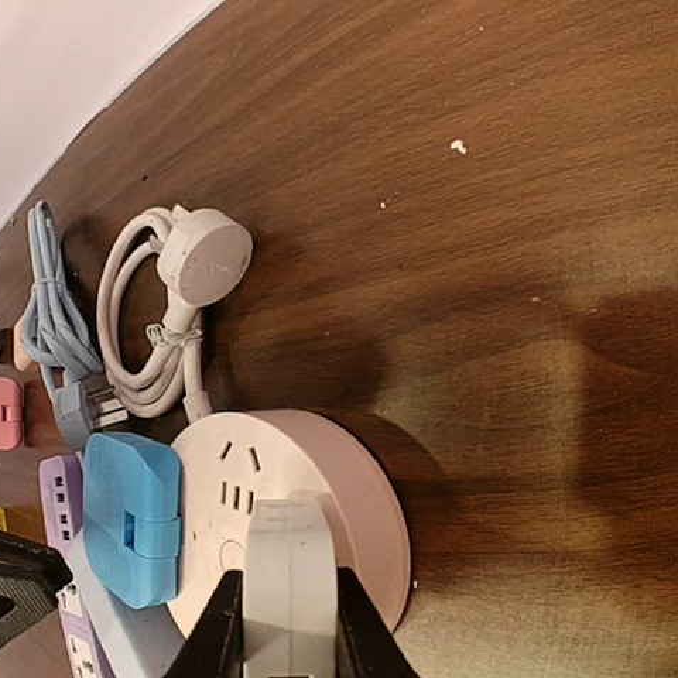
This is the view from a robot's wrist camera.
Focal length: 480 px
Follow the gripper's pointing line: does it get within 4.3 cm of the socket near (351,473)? yes
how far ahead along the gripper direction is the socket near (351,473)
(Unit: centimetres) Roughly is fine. 4 cm
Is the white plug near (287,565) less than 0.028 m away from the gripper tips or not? yes
